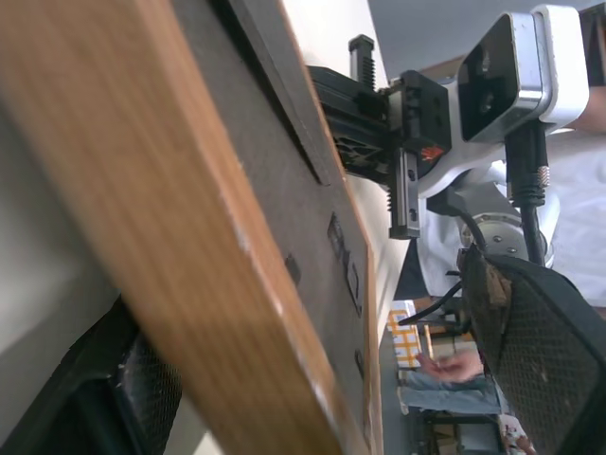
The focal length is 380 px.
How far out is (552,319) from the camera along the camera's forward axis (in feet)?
0.212

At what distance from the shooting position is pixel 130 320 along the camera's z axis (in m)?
0.063

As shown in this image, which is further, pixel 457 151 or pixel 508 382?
pixel 457 151

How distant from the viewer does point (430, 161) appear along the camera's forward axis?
193 millimetres

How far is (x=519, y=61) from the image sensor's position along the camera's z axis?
0.459ft

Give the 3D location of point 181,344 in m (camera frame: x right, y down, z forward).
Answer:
(-0.020, 0.019, 0.062)

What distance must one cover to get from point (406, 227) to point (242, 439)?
130 millimetres

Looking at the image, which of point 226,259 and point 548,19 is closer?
point 226,259

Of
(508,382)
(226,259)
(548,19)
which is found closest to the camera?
(226,259)

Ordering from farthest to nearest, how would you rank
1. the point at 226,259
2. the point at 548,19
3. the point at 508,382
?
the point at 548,19 → the point at 508,382 → the point at 226,259

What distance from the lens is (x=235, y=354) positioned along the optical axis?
0.060m

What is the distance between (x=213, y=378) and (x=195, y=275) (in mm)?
19

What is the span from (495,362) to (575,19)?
0.465 ft

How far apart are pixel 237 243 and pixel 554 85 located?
145 mm

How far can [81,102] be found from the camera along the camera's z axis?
53mm

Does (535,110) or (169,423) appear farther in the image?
(535,110)

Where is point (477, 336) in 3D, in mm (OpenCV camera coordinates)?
(43, 27, 92)

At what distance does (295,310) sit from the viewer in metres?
0.063

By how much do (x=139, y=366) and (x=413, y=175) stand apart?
0.154 meters

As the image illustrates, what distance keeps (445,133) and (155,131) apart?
6.38 inches

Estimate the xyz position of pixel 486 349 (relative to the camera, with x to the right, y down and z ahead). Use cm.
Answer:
(4.3, 2.9, 8.8)

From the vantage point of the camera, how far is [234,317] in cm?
5.8

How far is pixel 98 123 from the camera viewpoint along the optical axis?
0.053 m
